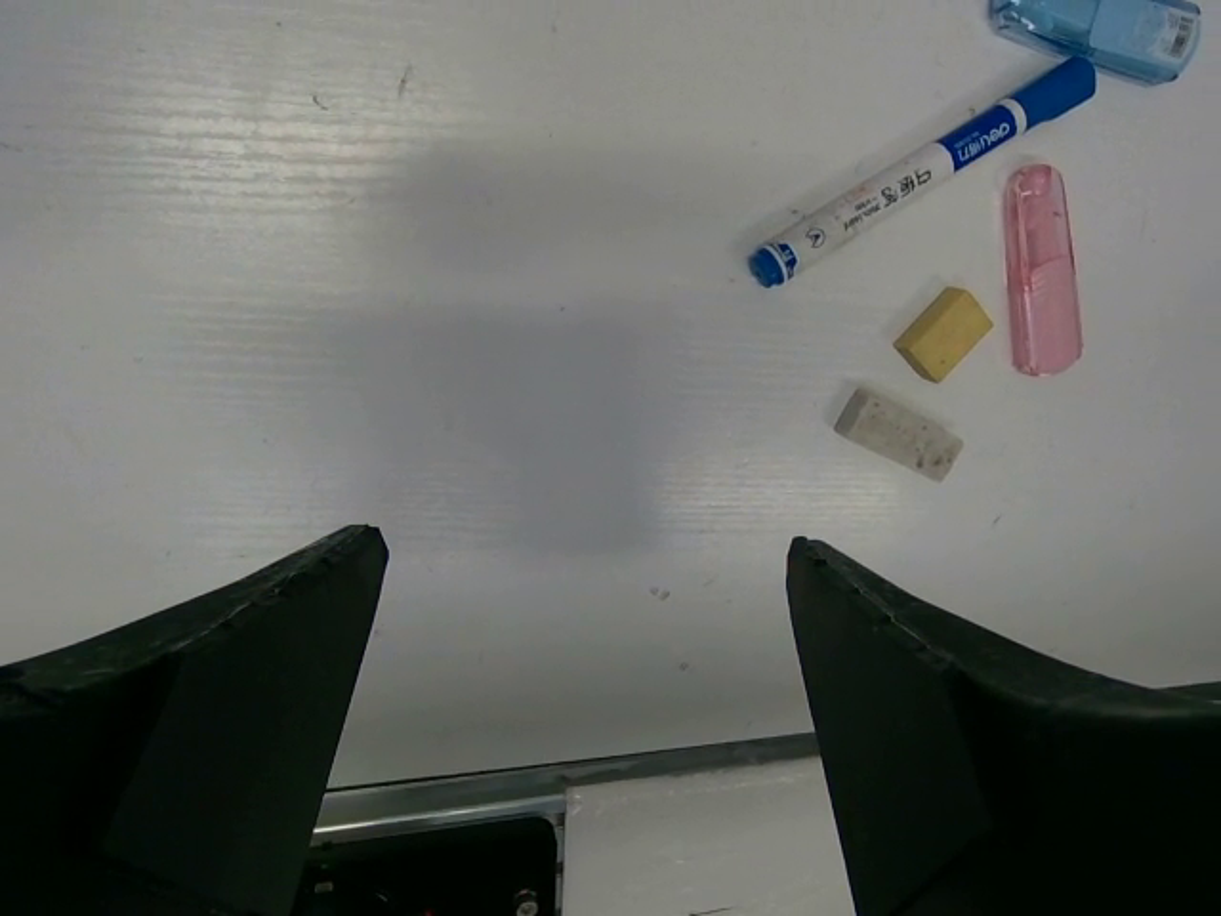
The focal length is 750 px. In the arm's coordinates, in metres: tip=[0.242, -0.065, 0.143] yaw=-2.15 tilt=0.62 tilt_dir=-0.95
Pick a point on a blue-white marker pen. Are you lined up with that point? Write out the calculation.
Blue-white marker pen: pixel (1071, 84)
Going straight down, the gripper lands at: (503, 402)
Offset right in the image ≈ 0.209 m
Offset up in the image ≈ 0.112 m
Image right, in the arm's axes = (cos(yaw), sin(yaw)) = (cos(-2.15), sin(-2.15)) = (-0.547, -0.837)
Image up, in the arm's axes = (-sin(yaw), cos(yaw)) = (0.837, -0.547)
Move = offset right × image right + offset up × image up = 0.209 × (-0.547, -0.837) + 0.112 × (0.837, -0.547) = (-0.021, -0.236) m
New position = tip + move = (0.242, -0.065) + (-0.021, -0.236) = (0.221, -0.301) m
Distance to move = √((-0.021)² + (-0.236)²) = 0.237 m
Lined up (within 0.02 m)? 0.237 ≥ 0.02, so no
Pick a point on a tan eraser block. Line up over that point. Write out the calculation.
Tan eraser block: pixel (951, 325)
Going straight down, the gripper lands at: (503, 402)
Offset right in the image ≈ 0.175 m
Offset up in the image ≈ 0.025 m
Image right, in the arm's axes = (cos(yaw), sin(yaw)) = (cos(-2.15), sin(-2.15)) = (-0.547, -0.837)
Image up, in the arm's axes = (-sin(yaw), cos(yaw)) = (0.837, -0.547)
Move = offset right × image right + offset up × image up = 0.175 × (-0.547, -0.837) + 0.025 × (0.837, -0.547) = (-0.075, -0.160) m
New position = tip + move = (0.242, -0.065) + (-0.075, -0.160) = (0.167, -0.225) m
Distance to move = √((-0.075)² + (-0.160)²) = 0.177 m
Lined up before the move (within 0.02 m)? 0.177 ≥ 0.02, so no
